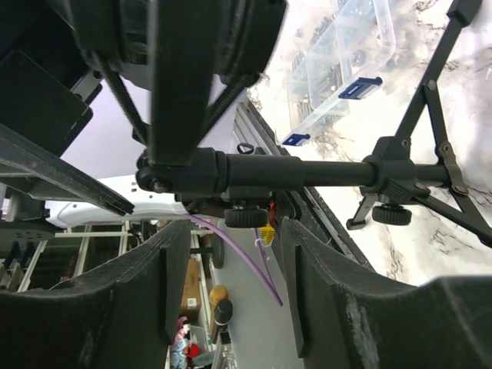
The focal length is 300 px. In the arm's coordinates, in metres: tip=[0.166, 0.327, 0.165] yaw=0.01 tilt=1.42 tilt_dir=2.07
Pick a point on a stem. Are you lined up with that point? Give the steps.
Stem: pixel (307, 173)
Going straight down, the gripper lands at: (389, 226)
Gap right in the image ≈ 0.008 m (measured in the arm's xy plane; from this camera angle, the point appears left of the landing spot)
Gap up in the image ≈ 0.027 m
Image right, in the arm's axes = (cos(yaw), sin(yaw)) = (cos(0.01), sin(0.01)) = (1.000, 0.010)
Image up, in the arm's axes = (-sin(yaw), cos(yaw)) = (-0.010, 1.000)
Move = gap right × image right + gap up × image up = 0.008 × (1.000, 0.010) + 0.027 × (-0.010, 1.000) = (0.008, 0.027) m
New position = tip + move = (0.166, 0.327) + (0.008, 0.027) = (0.174, 0.354) m
Distance to move = √(0.008² + 0.027²) = 0.028 m
Lined up (within 0.02 m)? 0.028 ≥ 0.02, so no
